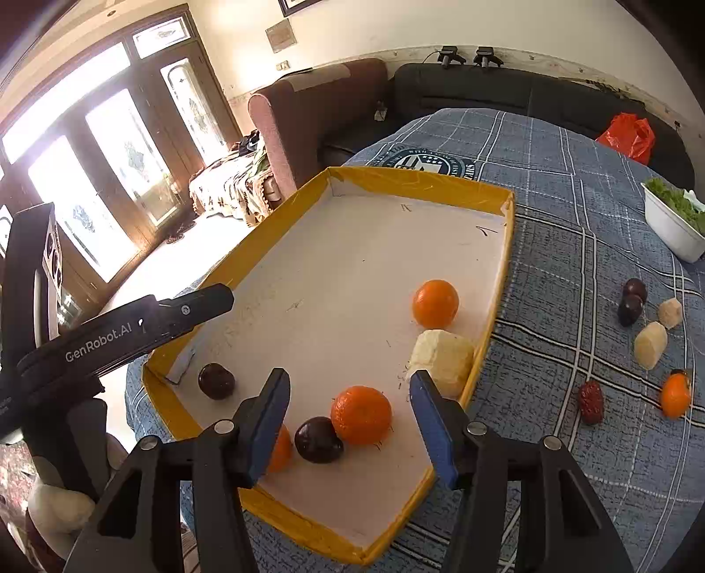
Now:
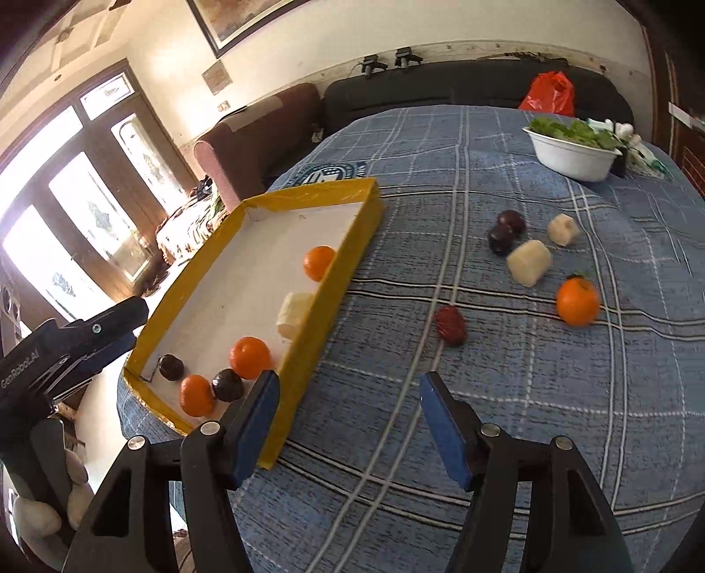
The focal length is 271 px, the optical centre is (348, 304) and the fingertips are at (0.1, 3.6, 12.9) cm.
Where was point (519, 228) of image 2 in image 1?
[642, 300]
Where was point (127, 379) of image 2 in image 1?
[145, 378]
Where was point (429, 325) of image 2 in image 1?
[569, 396]
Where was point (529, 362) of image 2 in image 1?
[635, 448]
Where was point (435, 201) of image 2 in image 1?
[565, 239]
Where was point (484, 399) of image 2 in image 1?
[600, 482]
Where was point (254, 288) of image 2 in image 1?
[342, 289]
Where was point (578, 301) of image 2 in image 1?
[681, 397]
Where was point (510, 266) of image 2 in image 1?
[636, 343]
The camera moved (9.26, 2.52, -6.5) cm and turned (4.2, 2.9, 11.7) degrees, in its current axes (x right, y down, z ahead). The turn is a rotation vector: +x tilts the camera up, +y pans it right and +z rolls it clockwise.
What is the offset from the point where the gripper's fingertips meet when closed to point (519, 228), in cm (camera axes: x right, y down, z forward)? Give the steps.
Match in image 1: (642, 300)
Lens distortion: too large to triangulate
Depth by eye ≈ 21.0 cm
Right of the camera ≈ 16.0 cm
Down from the camera ≈ -7.1 cm
Offset = (right, down, depth) − fingertips = (16.0, -7.1, 21.0) − (0.1, 3.6, 12.9) = (15.9, -10.7, 8.1) cm
Between the fingers? no
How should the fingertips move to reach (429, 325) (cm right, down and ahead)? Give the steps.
Match in image 1: (569, 396)
Lens distortion: too large to triangulate
Depth by eye ≈ 19.9 cm
Right of the camera ≈ 6.2 cm
Down from the camera ≈ 1.6 cm
Offset = (right, down, depth) − fingertips = (6.2, 1.6, 19.9) − (0.1, 3.6, 12.9) = (6.1, -2.0, 7.0) cm
Between the fingers? no
